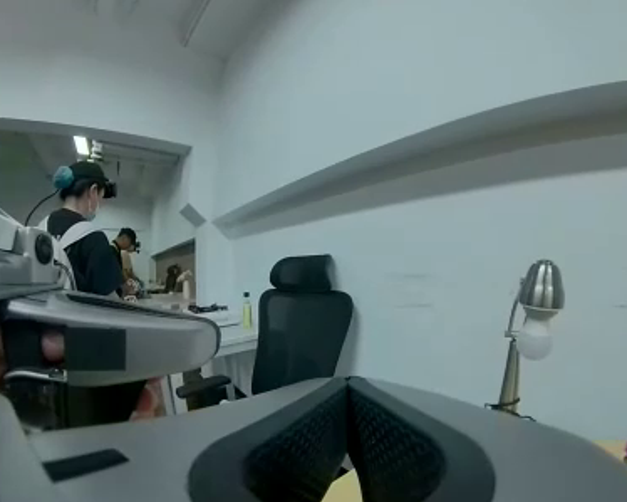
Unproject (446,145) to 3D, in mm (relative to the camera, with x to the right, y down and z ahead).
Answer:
(406, -333, 682)

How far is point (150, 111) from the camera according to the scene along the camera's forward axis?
1733mm

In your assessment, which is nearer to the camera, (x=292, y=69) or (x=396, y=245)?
(x=396, y=245)

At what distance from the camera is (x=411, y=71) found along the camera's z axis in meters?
0.652

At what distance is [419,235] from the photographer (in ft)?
2.590

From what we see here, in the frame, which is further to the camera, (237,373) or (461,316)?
(237,373)

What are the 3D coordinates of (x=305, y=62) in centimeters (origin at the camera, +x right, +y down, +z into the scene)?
(-6.1, -93.1, 109.6)

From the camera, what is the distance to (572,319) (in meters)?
0.425

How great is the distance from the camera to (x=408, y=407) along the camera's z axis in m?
0.076

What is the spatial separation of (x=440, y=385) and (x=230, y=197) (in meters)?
1.617

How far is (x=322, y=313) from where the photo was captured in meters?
1.032

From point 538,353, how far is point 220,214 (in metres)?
1.923

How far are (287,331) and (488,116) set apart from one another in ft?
3.584

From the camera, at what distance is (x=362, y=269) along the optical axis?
0.986 metres

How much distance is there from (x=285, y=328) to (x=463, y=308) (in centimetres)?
76.3

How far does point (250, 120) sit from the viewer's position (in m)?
1.530

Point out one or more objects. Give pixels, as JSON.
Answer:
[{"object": "person", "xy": [84, 247]}]

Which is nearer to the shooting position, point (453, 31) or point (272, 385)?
point (453, 31)
